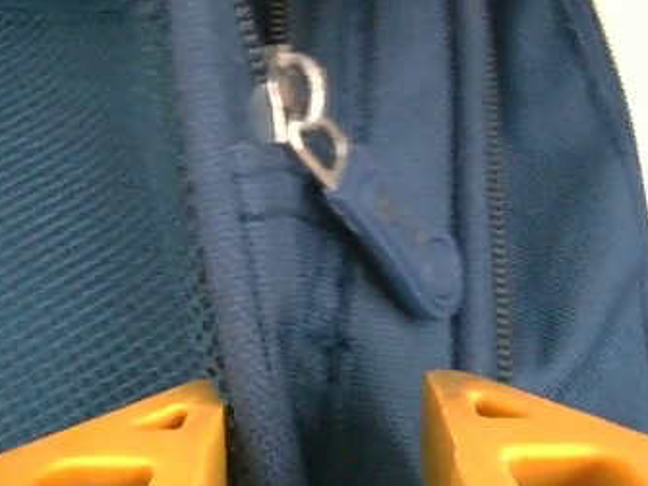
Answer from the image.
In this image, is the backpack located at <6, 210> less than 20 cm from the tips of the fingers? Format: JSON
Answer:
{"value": true}
